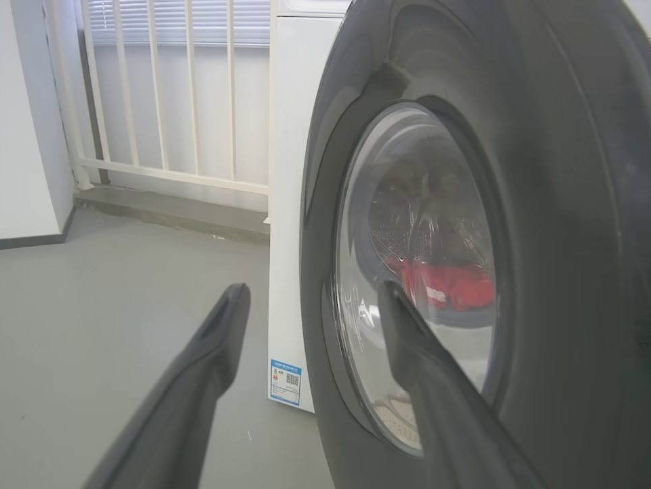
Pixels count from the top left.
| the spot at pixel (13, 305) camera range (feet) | 3.2 |
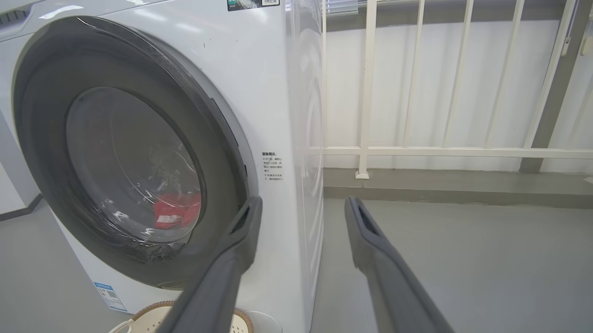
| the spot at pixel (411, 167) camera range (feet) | 4.6 |
